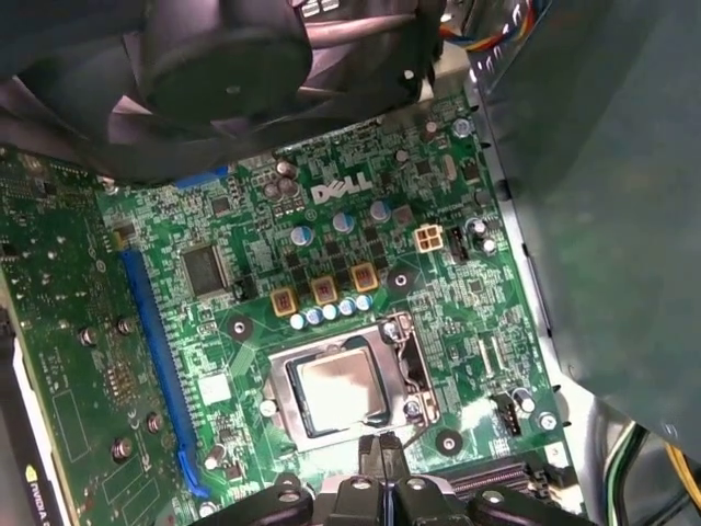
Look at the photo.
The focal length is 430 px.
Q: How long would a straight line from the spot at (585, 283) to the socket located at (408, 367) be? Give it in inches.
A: About 3.1 in.
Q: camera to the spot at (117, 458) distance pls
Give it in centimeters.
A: Approximately 14.8 cm.
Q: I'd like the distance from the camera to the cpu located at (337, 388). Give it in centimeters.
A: The depth is 18.7 cm.
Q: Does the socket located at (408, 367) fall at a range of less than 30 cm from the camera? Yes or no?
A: yes
